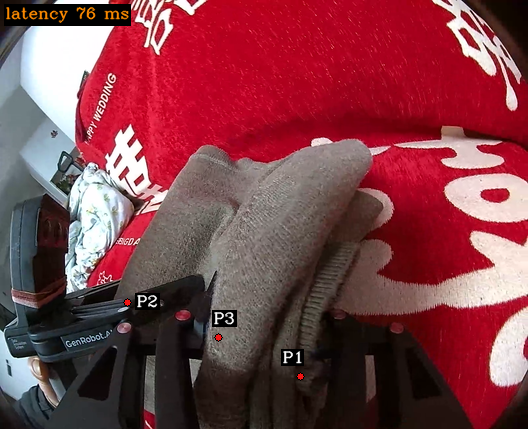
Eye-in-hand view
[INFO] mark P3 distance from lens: 0.070 m
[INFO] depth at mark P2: 0.099 m
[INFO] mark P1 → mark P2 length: 0.106 m
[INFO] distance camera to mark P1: 0.072 m
